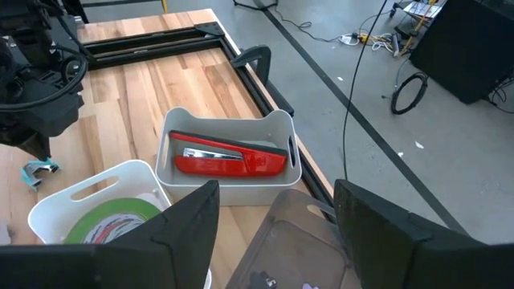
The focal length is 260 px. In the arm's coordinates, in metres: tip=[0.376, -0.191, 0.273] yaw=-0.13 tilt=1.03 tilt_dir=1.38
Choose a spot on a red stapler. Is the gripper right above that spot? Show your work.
Red stapler: at (234, 163)
Going straight down, the gripper lands: below the image
Offset right in the image: about -0.020 m
Offset up in the image: about 0.175 m
Image right, in the arm's axes = (cos(yaw), sin(yaw)) = (cos(-0.13), sin(-0.13)) = (0.992, -0.130)
Image up, in the arm's axes = (-sin(yaw), cos(yaw)) = (0.130, 0.992)
Move = offset right * image right + offset up * image up = -0.020 * (0.992, -0.130) + 0.175 * (0.130, 0.992) = (0.003, 0.176) m
Target = tip + move = (0.376, -0.191) + (0.003, 0.176) = (0.379, -0.015) m
Length of the move = sqrt(0.003^2 + 0.176^2) = 0.176 m
Lined up (within 0.02 m)? 0.176 >= 0.02, so no
